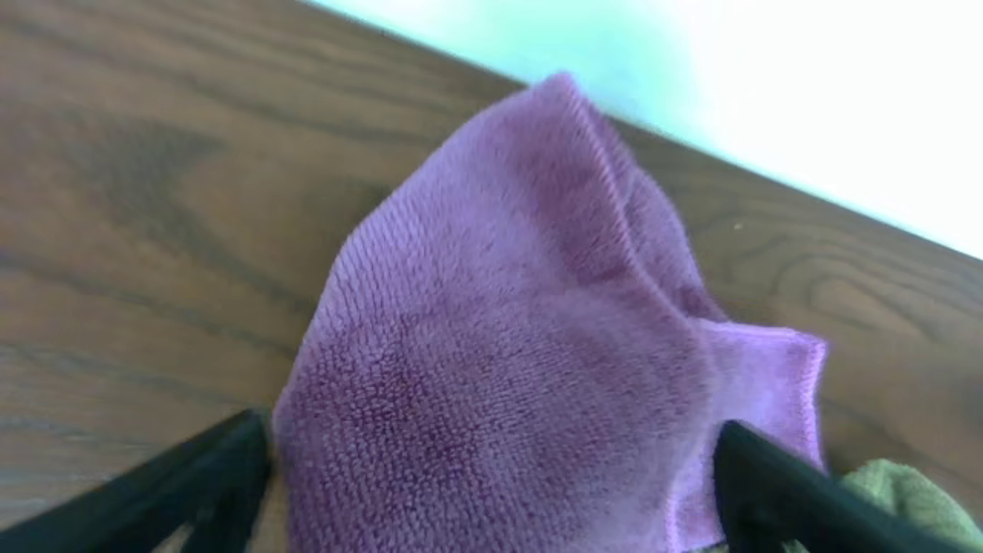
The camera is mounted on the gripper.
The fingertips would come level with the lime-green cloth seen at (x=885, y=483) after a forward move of 73 millimeters.
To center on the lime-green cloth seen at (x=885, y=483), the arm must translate right.
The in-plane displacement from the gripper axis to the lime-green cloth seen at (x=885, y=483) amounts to 157 millimeters to the right and 85 millimeters down.
